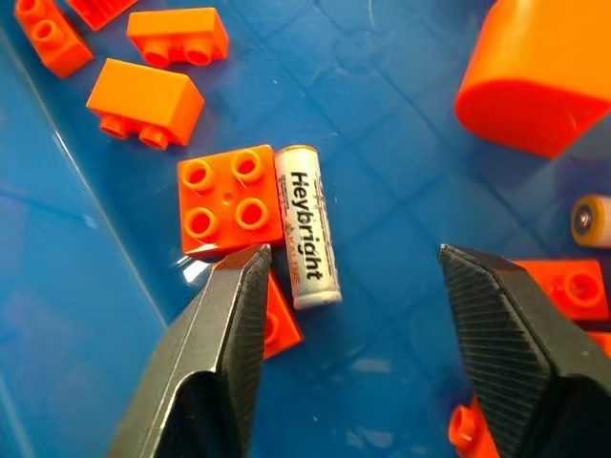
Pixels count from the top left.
Q: For my lab report, what is the width of the battery at 307,226, in m?
A: 0.014 m
Q: From the image, estimate how long the battery at 307,226 really is.
a) 0.080 m b) 0.116 m c) 0.170 m d) 0.055 m
A: d) 0.055 m
Q: Distance of the battery at 307,226 relative to the orange brick at 228,199, in m?
A: 0.027 m
